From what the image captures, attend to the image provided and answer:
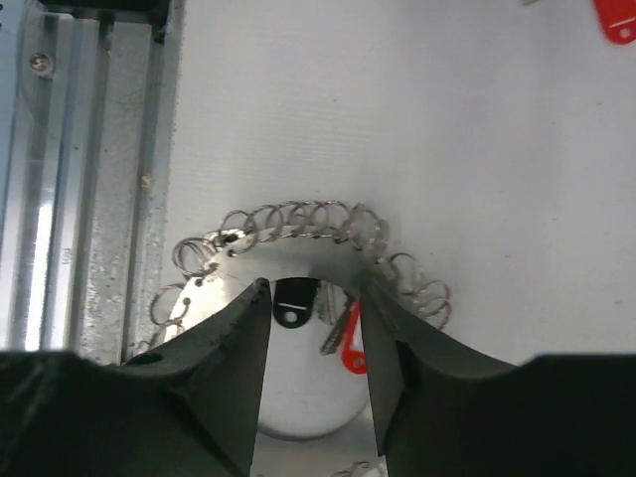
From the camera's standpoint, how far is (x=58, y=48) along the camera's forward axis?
0.707ft

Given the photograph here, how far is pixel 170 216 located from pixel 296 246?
0.233 feet

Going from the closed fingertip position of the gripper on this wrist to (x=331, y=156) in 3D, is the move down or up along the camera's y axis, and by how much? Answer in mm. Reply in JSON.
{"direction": "up", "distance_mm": 64}

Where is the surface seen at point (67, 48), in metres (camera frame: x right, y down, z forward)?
(-0.142, -0.109, 0.216)

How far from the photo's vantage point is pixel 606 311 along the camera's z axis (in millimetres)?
210

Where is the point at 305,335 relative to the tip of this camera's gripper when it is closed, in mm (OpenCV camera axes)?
(-6, 33, 59)

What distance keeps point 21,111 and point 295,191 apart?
16.0 centimetres

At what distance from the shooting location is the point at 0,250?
0.211m

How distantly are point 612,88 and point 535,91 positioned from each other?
4.4 cm

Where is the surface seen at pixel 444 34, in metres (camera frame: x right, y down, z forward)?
(0.070, -0.116, 0.215)

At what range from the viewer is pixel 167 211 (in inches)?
8.29

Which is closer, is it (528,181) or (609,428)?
(609,428)

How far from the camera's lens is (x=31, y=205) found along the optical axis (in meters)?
0.212

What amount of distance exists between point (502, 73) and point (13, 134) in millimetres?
275

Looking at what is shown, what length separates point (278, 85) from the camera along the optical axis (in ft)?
0.701

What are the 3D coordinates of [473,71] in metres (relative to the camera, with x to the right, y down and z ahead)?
(0.086, -0.095, 0.215)

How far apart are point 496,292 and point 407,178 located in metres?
0.079

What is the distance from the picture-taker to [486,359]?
0.253 feet

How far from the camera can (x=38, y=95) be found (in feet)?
0.703

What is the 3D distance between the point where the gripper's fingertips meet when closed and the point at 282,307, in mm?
63

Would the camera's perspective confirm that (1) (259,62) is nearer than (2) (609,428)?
No

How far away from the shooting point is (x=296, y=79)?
0.702 ft

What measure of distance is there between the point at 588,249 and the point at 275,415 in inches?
7.64

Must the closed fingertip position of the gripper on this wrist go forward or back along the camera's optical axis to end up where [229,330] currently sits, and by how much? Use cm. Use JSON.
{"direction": "back", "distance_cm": 5.7}
